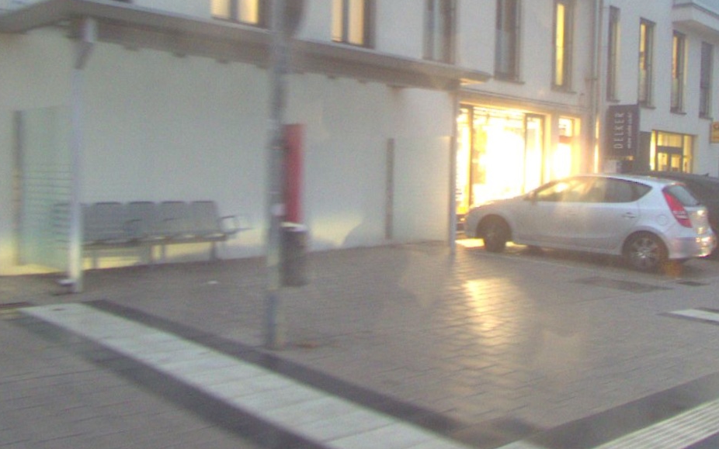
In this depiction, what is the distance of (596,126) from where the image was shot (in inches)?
788

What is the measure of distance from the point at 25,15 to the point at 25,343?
3.76 meters

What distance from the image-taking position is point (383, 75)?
11.7m

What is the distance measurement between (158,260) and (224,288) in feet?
8.65

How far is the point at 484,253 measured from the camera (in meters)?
13.1

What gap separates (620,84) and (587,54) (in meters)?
2.14

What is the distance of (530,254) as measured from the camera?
42.9 ft

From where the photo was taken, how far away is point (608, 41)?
19406 mm

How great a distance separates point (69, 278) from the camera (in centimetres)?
816

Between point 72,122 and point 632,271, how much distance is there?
8335mm

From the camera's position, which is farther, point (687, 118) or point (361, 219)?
point (687, 118)

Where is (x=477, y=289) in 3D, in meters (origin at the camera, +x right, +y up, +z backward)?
(1.41, -0.74, -9.25)

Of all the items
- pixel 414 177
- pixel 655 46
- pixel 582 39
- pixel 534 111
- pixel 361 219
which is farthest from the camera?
pixel 655 46

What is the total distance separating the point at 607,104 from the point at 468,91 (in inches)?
225

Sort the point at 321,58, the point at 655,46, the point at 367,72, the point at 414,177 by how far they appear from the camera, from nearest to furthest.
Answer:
the point at 321,58, the point at 367,72, the point at 414,177, the point at 655,46

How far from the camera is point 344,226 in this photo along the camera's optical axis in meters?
13.4

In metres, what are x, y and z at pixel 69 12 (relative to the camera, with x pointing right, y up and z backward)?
(-3.04, 2.13, -7.91)

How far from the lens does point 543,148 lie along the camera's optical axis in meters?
18.7

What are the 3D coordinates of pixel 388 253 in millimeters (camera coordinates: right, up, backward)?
(466, -450, -12651)

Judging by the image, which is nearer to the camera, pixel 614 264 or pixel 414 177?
pixel 614 264

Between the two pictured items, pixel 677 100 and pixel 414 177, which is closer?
pixel 414 177

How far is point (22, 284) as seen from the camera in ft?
27.8

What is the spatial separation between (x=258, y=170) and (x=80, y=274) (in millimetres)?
3495
